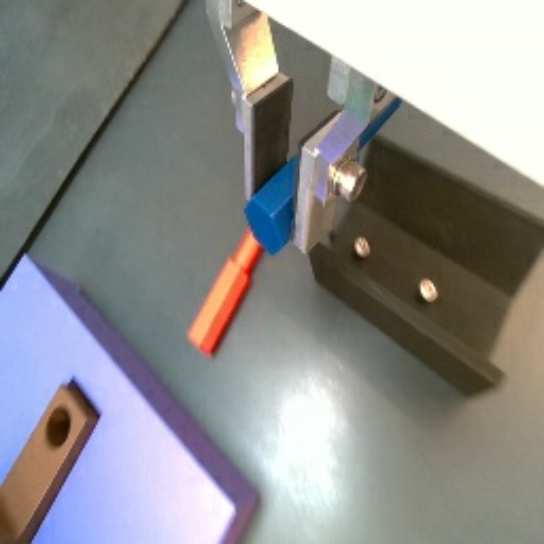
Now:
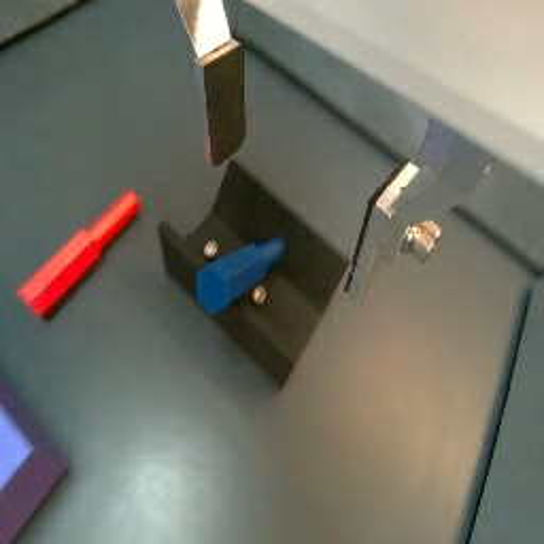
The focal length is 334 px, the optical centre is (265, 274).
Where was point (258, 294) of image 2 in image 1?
[425, 290]
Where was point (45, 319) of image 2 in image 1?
[212, 354]
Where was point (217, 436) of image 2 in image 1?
[401, 458]
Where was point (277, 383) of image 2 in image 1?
[464, 392]
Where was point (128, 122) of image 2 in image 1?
hidden
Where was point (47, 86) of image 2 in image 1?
[168, 112]
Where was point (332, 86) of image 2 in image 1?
out of view
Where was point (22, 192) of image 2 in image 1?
[168, 229]
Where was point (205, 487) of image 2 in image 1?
[395, 515]
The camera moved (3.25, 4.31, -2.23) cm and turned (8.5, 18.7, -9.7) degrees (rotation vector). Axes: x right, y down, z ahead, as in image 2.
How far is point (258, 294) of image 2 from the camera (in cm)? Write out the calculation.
Match in image 1: (425, 290)
Lens distortion: small
Without the rotation = (425, 290) rotated by (-8.5, -18.7, 9.7) degrees = (299, 353)
Shift in y = 353 - 294 = 59 px
Pixels from centre = 353 - 274 = 79 px
Depth = (focal length * move down - pixels from centre * move ahead) / shift = (334 * 4.31 - 79 * (-2.23)) / 59 = (1439.54 - (-176.17)) / 59 = 1615.71 / 59 = 27.4 cm
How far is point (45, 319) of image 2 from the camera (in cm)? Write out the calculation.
Match in image 1: (212, 354)
Lens distortion: small, but non-square pixels can throw off triangulation
Depth by eye: about 25.0 cm
